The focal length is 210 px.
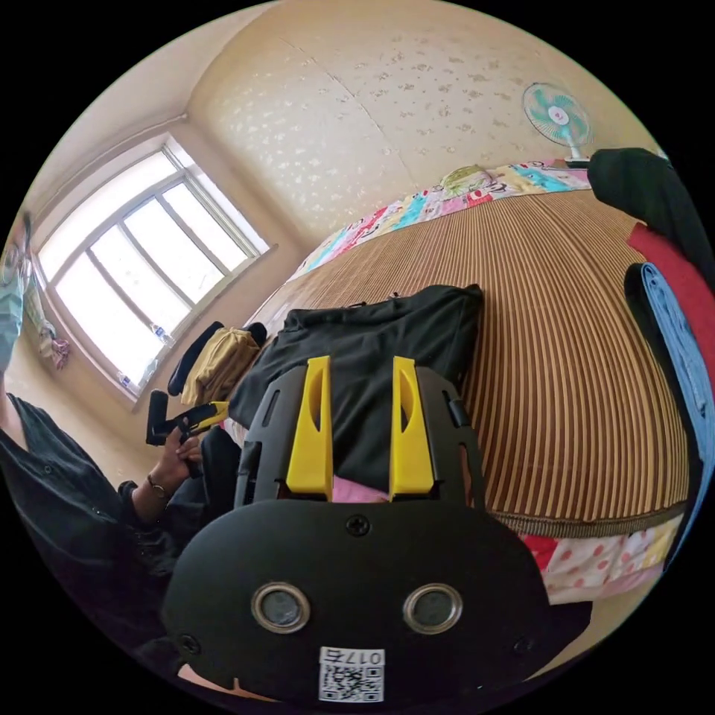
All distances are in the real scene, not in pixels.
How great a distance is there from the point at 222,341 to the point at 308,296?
1.195 feet

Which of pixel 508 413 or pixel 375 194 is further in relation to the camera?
pixel 375 194

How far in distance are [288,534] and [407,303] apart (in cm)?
33.7

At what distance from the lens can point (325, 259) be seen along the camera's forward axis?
1154 millimetres

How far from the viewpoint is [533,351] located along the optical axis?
0.583ft

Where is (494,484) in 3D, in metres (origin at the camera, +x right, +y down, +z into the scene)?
(0.111, 0.095, 0.130)

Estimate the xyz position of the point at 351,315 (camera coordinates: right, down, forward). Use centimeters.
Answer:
(-0.9, -9.7, 39.3)

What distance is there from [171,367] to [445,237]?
1.874 m

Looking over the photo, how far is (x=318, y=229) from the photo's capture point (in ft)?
5.719

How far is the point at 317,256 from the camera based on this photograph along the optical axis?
1384 mm

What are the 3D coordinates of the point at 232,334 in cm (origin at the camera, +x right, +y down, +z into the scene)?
(-44.1, -11.1, 65.8)

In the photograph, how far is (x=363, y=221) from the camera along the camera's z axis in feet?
4.450

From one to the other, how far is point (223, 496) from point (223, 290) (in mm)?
1734

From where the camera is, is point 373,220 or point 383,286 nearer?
point 383,286

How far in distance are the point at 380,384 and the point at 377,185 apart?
169.1 centimetres

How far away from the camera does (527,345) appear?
0.186 m

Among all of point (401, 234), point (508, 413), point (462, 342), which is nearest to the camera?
point (508, 413)

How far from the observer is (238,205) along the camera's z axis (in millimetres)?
1522

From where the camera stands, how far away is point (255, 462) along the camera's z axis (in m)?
0.065

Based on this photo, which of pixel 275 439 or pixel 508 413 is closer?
pixel 275 439

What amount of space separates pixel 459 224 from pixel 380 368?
55.9 centimetres

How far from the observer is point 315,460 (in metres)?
0.066

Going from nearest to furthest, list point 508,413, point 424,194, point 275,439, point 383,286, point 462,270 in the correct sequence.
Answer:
1. point 275,439
2. point 508,413
3. point 462,270
4. point 383,286
5. point 424,194
